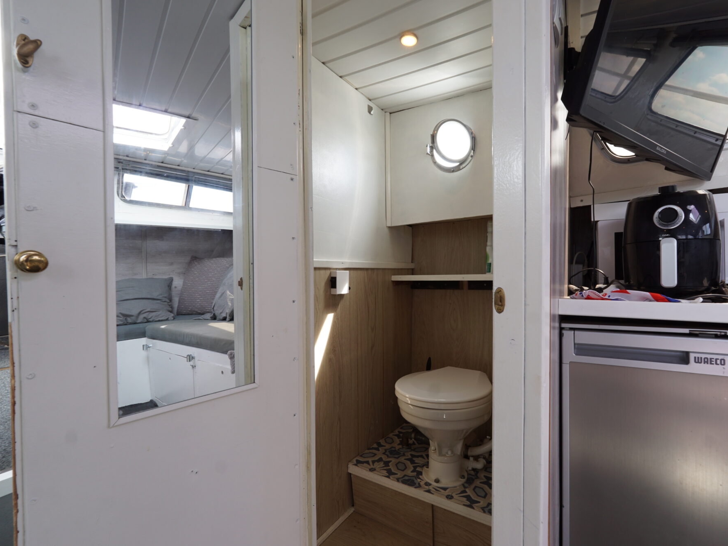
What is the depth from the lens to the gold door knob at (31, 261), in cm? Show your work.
Opposite edges: (13, 261), (48, 261)
Physical size parallel to the image plane ≈ 5.2 cm
Apparent size = 48 − 13 = 35 px
Focal length ≈ 340 px
Depth = focal length × physical size ÷ apparent size = 340 × 5.2 ÷ 35 = 50.5 cm
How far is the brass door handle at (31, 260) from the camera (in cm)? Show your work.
Opposite edges: (13, 261), (48, 261)
Physical size parallel to the image plane ≈ 5.2 cm
Apparent size = 48 − 13 = 35 px
Depth = focal length × physical size ÷ apparent size = 340 × 5.2 ÷ 35 = 50.5 cm
